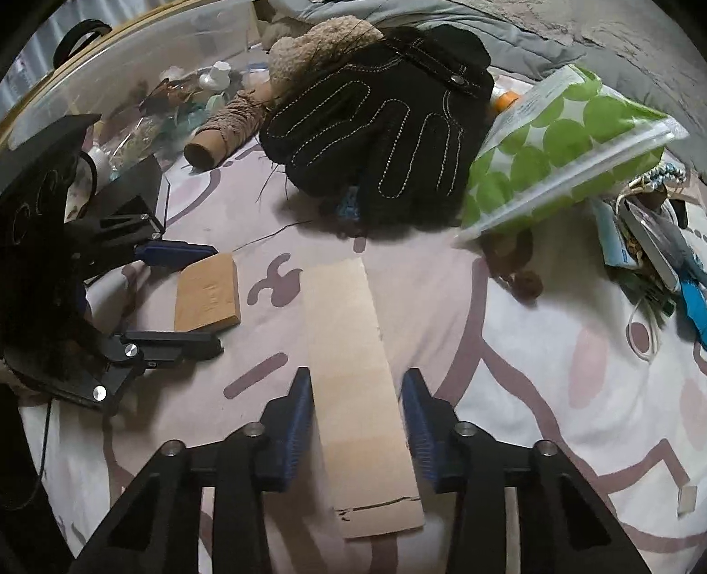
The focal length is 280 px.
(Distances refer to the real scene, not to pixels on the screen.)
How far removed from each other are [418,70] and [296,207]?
0.151 m

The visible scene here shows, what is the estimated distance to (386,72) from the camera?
0.535 feet

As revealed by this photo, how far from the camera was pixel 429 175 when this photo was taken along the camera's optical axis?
0.152 metres

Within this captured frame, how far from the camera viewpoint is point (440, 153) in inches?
6.20

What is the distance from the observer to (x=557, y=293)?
133mm

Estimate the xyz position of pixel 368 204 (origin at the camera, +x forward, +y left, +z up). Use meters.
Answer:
(0.153, -0.008, 0.046)

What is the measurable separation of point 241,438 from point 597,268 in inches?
8.56

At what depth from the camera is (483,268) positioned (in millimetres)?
147

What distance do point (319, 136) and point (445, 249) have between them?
0.101m

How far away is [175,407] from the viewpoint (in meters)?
0.121

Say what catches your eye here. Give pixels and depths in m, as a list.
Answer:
- plank (357,369): 0.107 m

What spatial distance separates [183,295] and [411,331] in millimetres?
136

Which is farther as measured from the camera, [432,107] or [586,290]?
[432,107]

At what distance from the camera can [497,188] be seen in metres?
0.133

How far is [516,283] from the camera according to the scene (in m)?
0.136

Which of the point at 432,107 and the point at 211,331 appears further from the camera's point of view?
the point at 432,107

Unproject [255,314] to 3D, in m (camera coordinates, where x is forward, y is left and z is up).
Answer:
(0.148, 0.054, -0.015)
